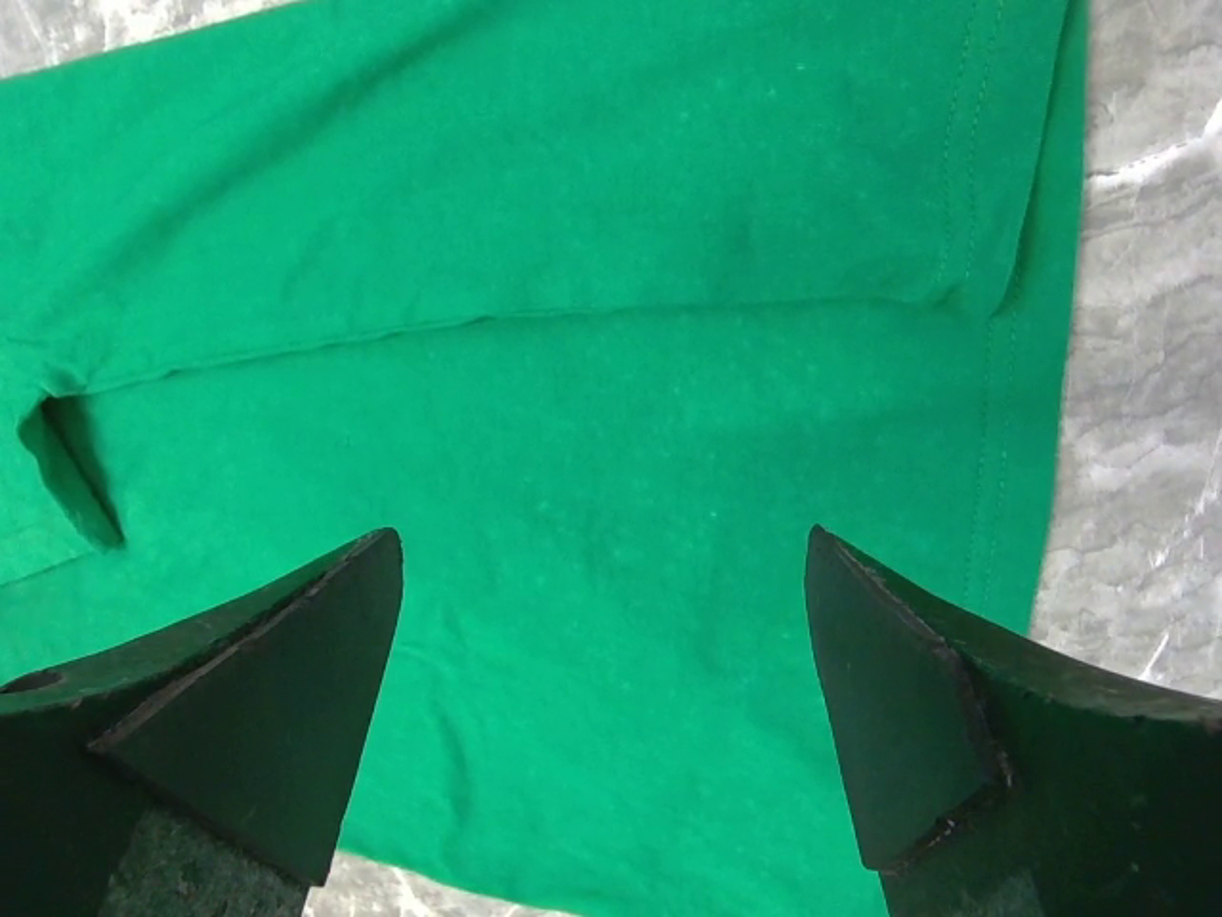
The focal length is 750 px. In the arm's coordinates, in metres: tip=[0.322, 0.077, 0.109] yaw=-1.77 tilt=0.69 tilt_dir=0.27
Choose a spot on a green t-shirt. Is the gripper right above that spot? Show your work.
Green t-shirt: at (600, 297)
Going straight down, the gripper lands at: (719, 437)
Error right in the image ≈ -0.038 m
Error up in the image ≈ 0.042 m
Image right, in the arm's axes = (cos(yaw), sin(yaw)) = (cos(-1.77), sin(-1.77)) = (-0.198, -0.980)
Image up, in the arm's axes = (-sin(yaw), cos(yaw)) = (0.980, -0.198)
Move = error right × image right + error up × image up = -0.038 × (-0.198, -0.980) + 0.042 × (0.980, -0.198) = (0.049, 0.029) m
Goal = tip + move = (0.322, 0.077) + (0.049, 0.029) = (0.371, 0.106) m
Length of the move = √(0.049² + 0.029²) = 0.057 m
Lined up (within 0.02 m)? 0.057 ≥ 0.02, so no
